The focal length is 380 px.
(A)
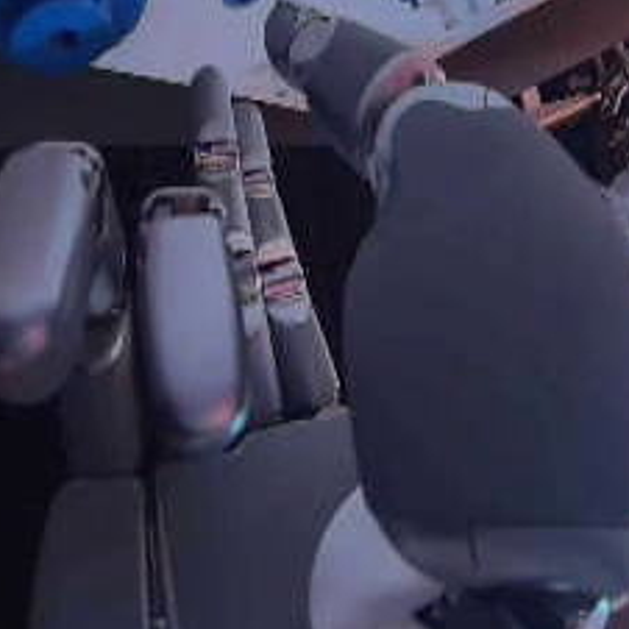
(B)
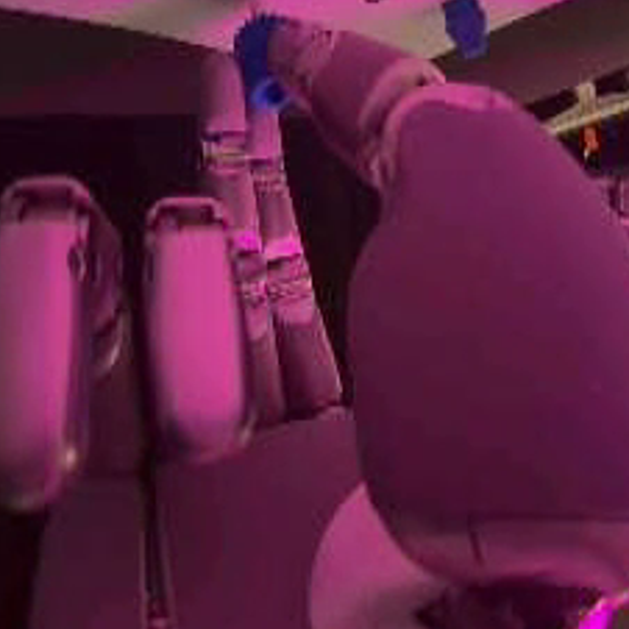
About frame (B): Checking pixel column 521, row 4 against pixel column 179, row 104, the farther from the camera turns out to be pixel column 179, row 104.
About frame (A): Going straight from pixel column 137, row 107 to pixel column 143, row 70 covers 0.051 m.
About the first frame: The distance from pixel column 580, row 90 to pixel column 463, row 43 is 1.474 m.
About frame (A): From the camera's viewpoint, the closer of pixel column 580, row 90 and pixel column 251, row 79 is pixel column 251, row 79.
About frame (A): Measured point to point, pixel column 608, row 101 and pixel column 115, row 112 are 1.603 m apart.
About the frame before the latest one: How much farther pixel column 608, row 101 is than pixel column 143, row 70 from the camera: 0.888 m.
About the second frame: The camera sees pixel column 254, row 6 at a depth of 0.121 m.
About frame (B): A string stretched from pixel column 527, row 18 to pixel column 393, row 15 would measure 0.105 m.
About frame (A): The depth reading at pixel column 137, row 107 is 0.211 m.
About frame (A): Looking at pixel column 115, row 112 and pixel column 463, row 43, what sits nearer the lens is pixel column 115, row 112.
